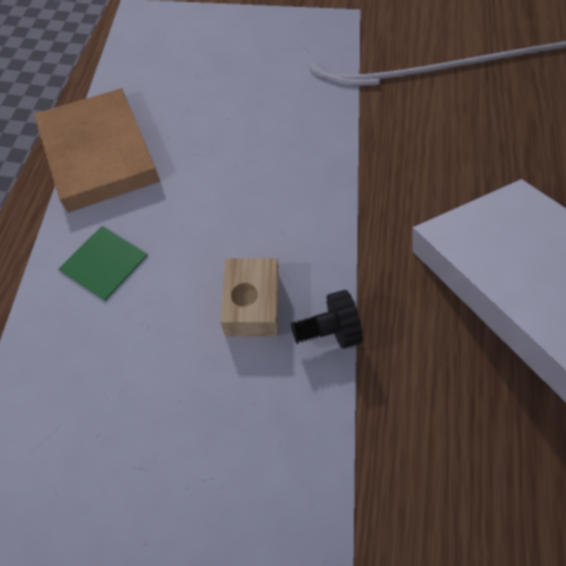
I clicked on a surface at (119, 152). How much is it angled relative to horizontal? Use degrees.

0

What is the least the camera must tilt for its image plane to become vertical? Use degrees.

62

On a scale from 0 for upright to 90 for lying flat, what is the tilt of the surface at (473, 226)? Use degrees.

72

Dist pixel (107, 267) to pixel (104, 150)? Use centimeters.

12.8

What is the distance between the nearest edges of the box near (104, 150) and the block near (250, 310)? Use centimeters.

13.4

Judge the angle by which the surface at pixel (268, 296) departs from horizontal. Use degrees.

0

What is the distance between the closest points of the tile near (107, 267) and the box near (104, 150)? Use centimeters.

3.0

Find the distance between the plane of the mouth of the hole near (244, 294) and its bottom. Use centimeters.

1.2

